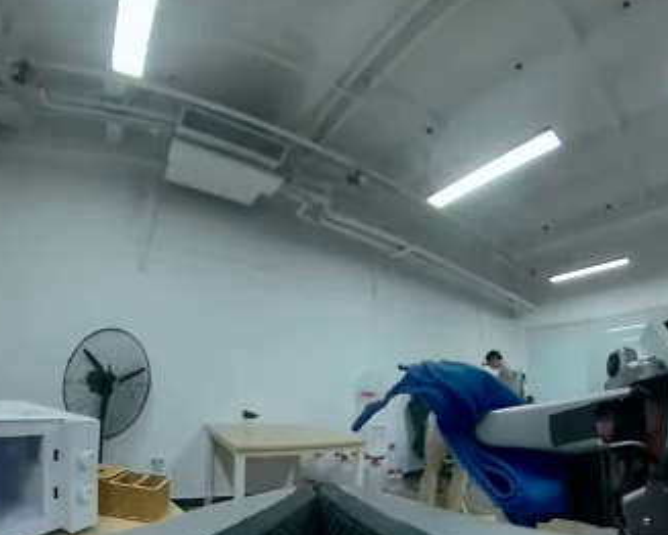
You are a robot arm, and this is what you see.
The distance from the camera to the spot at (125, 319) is 7 feet.
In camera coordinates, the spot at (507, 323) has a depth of 20 feet.
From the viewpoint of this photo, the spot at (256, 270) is 10 feet away.
